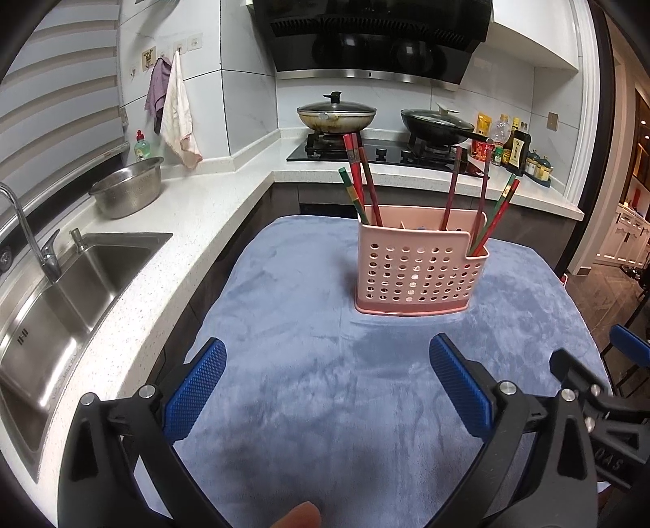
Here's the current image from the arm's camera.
Prompt: between the spot at (126, 268) and the spot at (441, 327) which is further from camera
[1] the spot at (126, 268)
[2] the spot at (441, 327)
Response: 1

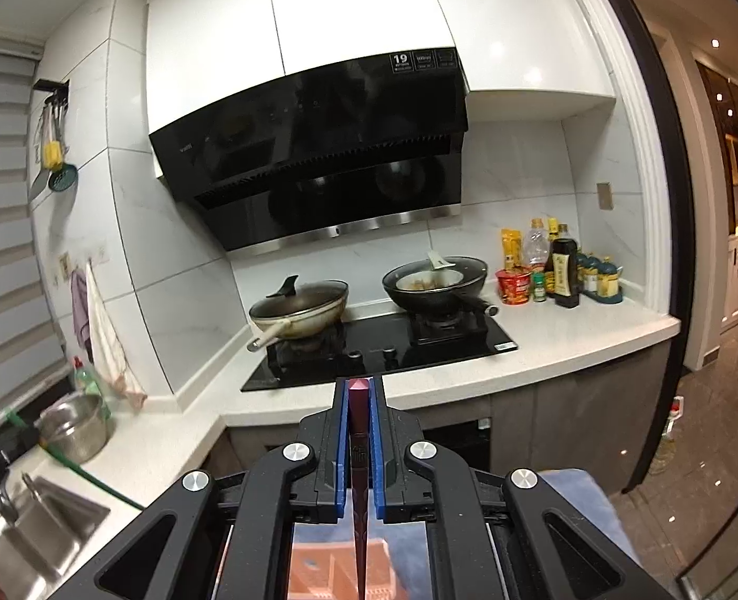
Prompt: between the spot at (325, 566) and the spot at (626, 415) which is further from camera
[1] the spot at (626, 415)
[2] the spot at (325, 566)
Response: 1

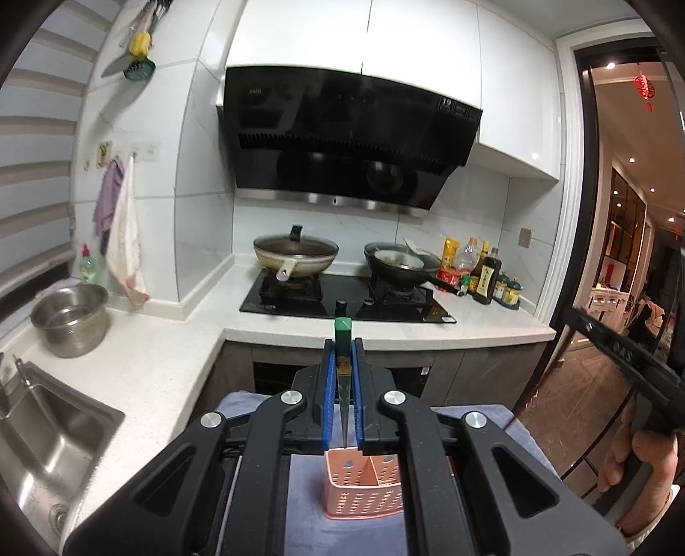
Prompt: between the spot at (190, 96) and the spot at (394, 260) which is further from camera
[1] the spot at (394, 260)
[2] the spot at (190, 96)
Response: 1

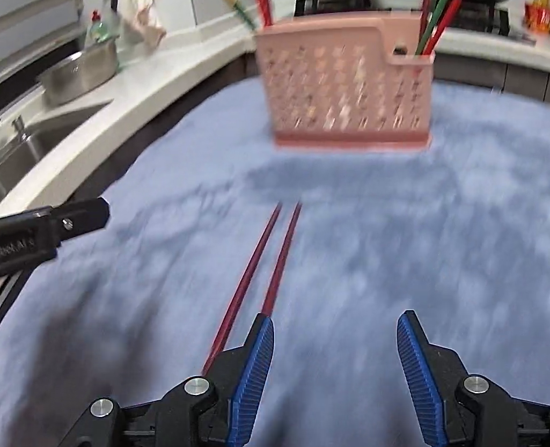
Prompt: between the spot at (334, 224) and the spot at (314, 420) which is further from camera
[1] the spot at (334, 224)
[2] the spot at (314, 420)
Response: 1

